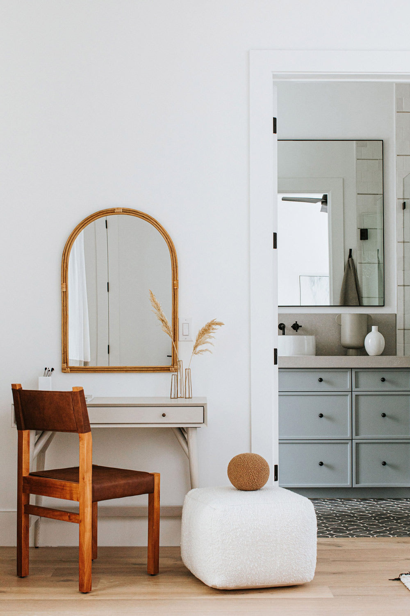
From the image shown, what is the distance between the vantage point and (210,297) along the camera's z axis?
8.84 ft

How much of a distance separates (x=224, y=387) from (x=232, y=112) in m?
1.40

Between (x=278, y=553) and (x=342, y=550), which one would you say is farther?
(x=342, y=550)

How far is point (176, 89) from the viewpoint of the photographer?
2.72 metres

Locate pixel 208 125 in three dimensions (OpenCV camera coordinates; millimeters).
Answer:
(16, -931, 2719)

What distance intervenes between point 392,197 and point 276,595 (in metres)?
3.07

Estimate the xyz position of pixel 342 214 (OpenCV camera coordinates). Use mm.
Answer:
(1060, -721, 4102)

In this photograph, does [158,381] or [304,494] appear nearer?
[158,381]

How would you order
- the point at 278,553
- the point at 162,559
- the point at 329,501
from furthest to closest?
the point at 329,501
the point at 162,559
the point at 278,553

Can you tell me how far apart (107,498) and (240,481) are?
0.54 metres

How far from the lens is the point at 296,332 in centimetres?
399

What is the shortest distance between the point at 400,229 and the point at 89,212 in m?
2.48

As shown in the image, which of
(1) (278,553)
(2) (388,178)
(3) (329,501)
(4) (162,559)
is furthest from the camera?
(2) (388,178)

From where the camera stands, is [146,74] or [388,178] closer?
[146,74]

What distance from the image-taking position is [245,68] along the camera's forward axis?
2.72 m

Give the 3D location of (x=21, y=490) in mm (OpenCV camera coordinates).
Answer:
(-754, 747, 2182)

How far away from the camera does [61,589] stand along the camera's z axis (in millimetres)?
2064

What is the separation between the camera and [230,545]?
200cm

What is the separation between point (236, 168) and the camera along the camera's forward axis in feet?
8.90

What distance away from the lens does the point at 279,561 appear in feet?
6.64

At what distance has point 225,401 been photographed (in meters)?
2.67

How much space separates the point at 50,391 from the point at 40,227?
0.99m

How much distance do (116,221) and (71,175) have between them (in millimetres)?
330
